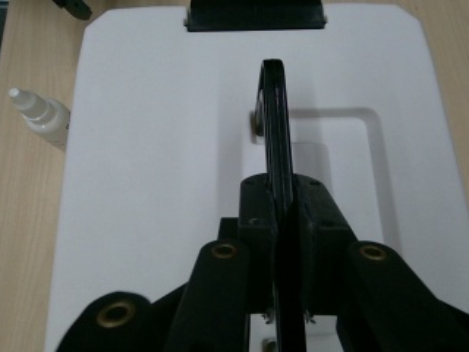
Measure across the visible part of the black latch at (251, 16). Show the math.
Actual span ≈ 6.9 cm
Opposite edges: (188, 16), (324, 16)
Span in the image = 324 - 188 = 136 px
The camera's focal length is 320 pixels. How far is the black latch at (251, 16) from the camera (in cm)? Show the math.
Depth = focal length * actual span / span in the image = 320 * 6.9 / 136 = 16.2 cm
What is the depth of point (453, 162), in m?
0.14
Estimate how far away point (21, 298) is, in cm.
25.7
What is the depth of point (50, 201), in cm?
27.8
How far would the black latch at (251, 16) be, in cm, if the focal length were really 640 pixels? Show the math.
Depth = focal length * actual span / span in the image = 640 * 6.9 / 136 = 32.5 cm
